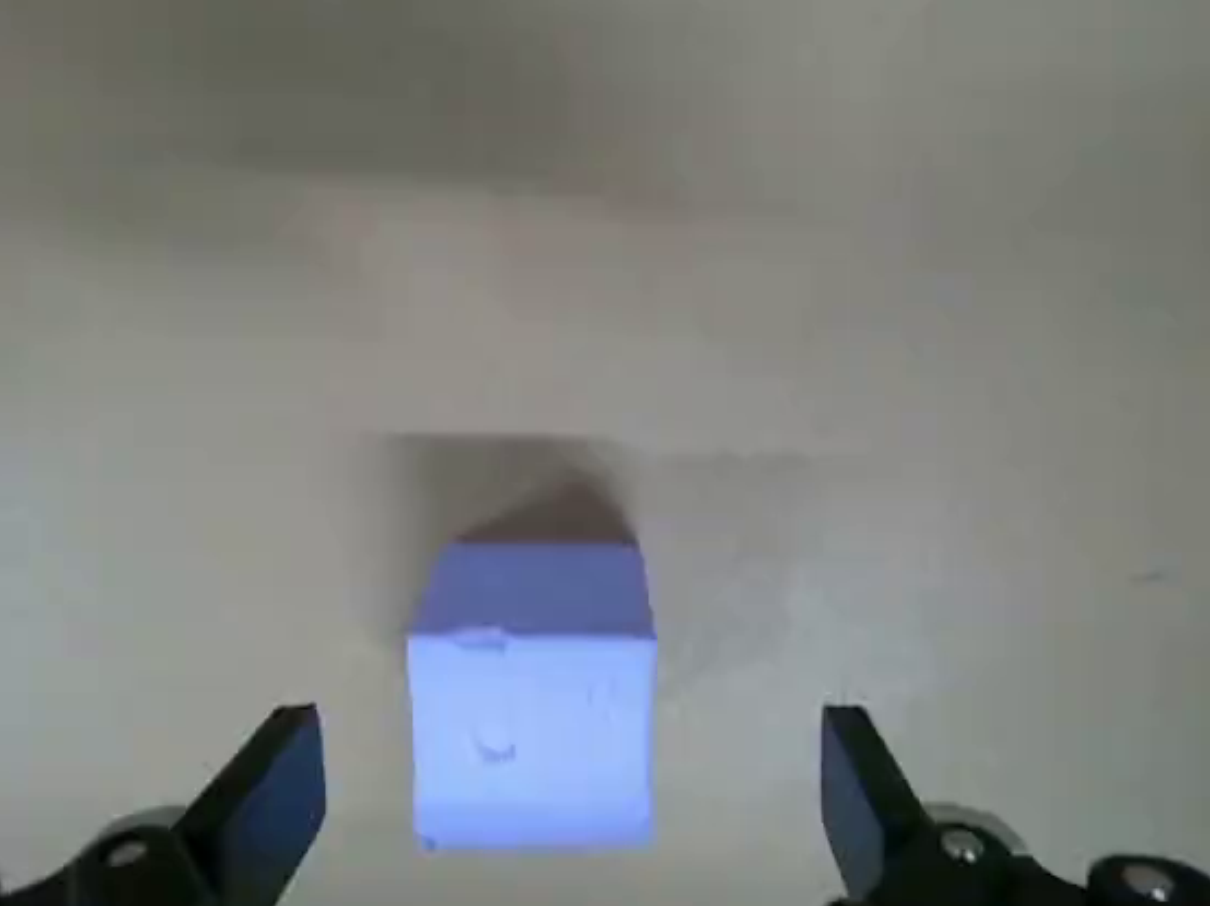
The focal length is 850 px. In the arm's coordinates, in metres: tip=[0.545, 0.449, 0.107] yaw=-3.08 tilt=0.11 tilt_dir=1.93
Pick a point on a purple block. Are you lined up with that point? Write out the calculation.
Purple block: pixel (531, 640)
Where the gripper would land: (587, 524)
Error right in the picture ≈ -0.012 m
Error up in the picture ≈ -0.006 m
Picture right, in the arm's axes = (cos(yaw), sin(yaw)) = (cos(-3.08), sin(-3.08)) = (-0.998, -0.062)
Picture up, in the arm's axes = (-sin(yaw), cos(yaw)) = (0.062, -0.998)
Move = error right · picture right + error up · picture up = -0.012 · (-0.998, -0.062) + (-0.006) · (0.062, -0.998) = (0.012, 0.007) m
Goal = tip + move = (0.545, 0.449) + (0.012, 0.007) = (0.557, 0.456) m
Length of the move = √(0.012² + 0.007²) = 0.014 m
Lined up (within 0.02 m)? 0.014 < 0.02, so yes
